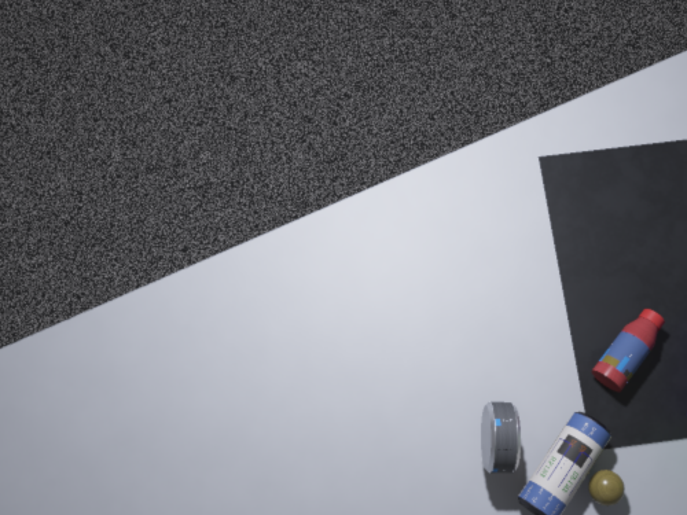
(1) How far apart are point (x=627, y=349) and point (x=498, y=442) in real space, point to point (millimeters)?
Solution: around 211 mm
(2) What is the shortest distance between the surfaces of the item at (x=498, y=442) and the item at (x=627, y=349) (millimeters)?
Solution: around 115 mm
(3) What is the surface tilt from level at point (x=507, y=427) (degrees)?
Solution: around 14 deg
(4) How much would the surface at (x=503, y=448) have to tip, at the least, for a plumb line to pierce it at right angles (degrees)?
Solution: around 20 deg
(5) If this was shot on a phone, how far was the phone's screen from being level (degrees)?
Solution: around 14 deg
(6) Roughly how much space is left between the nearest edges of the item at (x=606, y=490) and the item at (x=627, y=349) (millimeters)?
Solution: around 98 mm
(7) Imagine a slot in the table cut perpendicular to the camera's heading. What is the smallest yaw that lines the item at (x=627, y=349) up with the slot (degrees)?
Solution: around 51 deg
